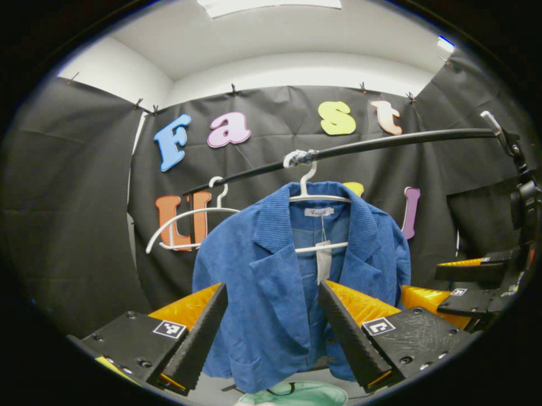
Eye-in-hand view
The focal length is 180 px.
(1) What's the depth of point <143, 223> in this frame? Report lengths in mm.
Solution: 707 millimetres
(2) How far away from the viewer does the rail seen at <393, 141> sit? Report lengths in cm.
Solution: 20 centimetres
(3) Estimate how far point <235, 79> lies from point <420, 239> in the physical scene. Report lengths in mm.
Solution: 1890 millimetres
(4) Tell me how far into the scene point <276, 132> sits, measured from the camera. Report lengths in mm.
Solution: 762 millimetres
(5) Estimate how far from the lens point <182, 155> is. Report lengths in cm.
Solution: 76 centimetres
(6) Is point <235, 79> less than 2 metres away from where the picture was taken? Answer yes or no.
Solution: Yes
